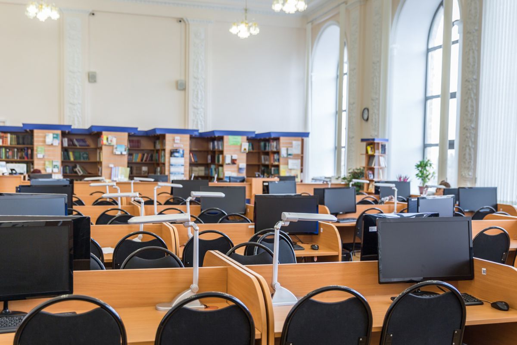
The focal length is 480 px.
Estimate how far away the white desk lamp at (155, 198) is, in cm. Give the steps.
Edge pixels: (182, 185), (154, 214)
Actual size: about 39.7 cm
Size in pixels = sqrt((182 - 154)^2 + (214 - 185)^2) = 40 px
Distance from the camera = focal length * actual size / size in pixels = 480 * 39.7 / 40 = 476.4 cm
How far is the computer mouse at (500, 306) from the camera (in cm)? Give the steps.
Edge pixels: (490, 304), (509, 306)
Actual size: about 10.6 cm
Size in pixels = sqrt((509 - 490)^2 + (306 - 304)^2) = 19 px
Distance from the camera = focal length * actual size / size in pixels = 480 * 10.6 / 19 = 267.8 cm
